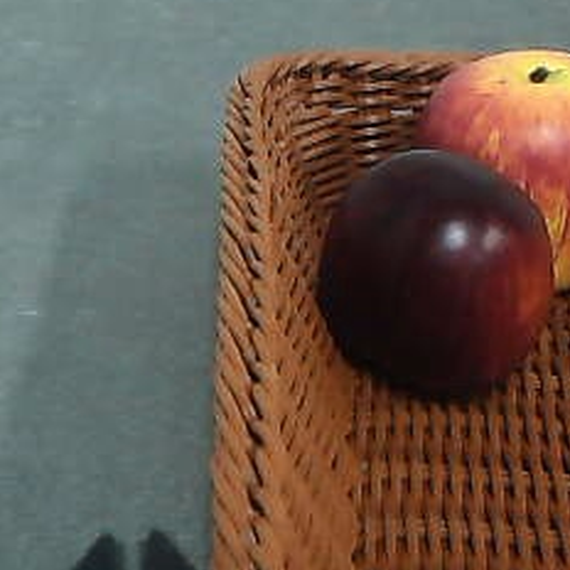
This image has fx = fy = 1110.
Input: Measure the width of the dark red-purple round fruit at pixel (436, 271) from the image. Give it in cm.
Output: About 6.2cm
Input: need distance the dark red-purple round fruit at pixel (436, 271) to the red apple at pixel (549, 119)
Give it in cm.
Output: About 7.2cm
